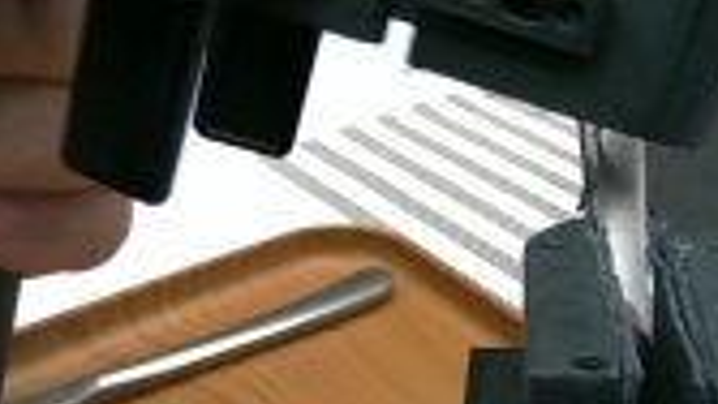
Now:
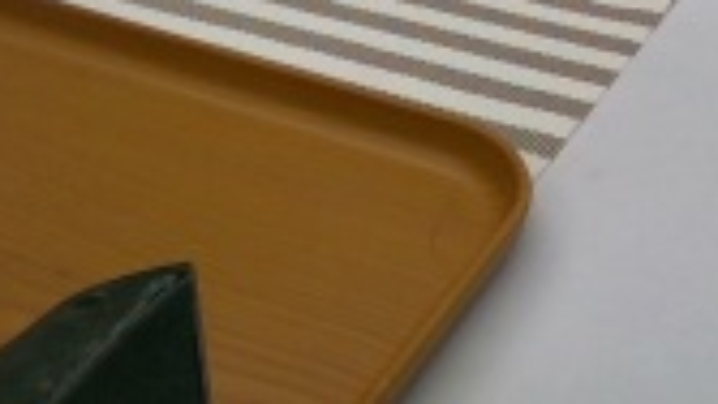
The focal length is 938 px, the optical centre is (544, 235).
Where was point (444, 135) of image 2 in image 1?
out of view
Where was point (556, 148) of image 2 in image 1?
out of view
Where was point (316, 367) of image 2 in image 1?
out of view
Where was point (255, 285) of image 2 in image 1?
out of view
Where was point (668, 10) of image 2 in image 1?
out of view
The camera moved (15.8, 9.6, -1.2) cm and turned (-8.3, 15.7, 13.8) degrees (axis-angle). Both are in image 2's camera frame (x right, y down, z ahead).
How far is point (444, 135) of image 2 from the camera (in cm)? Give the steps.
In image 1: out of view, so can't triangulate
Depth by eye ≈ 24.8 cm
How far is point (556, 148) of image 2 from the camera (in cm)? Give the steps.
In image 1: out of view, so can't triangulate
Depth by eye ≈ 26.4 cm
